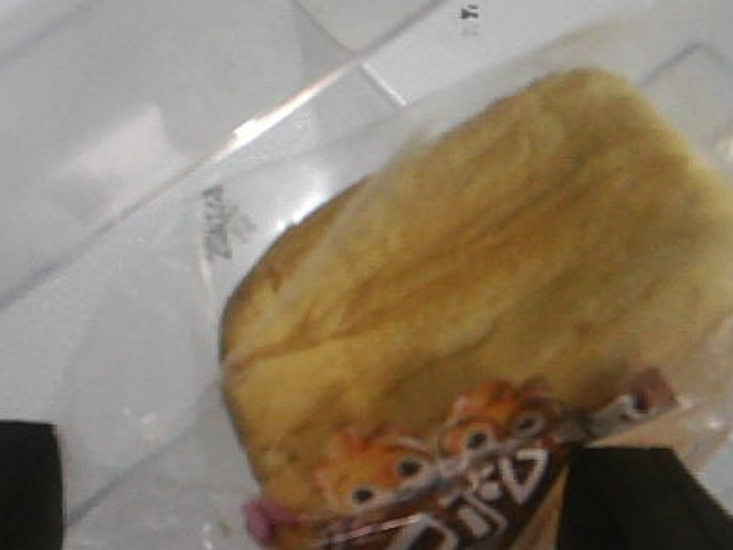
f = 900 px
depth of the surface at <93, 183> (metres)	0.320
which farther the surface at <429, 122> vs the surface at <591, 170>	surface at <429, 122>
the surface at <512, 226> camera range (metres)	0.132
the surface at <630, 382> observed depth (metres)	0.125
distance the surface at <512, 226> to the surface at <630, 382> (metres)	0.027
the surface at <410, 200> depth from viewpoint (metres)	0.133
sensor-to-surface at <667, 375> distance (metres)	0.132
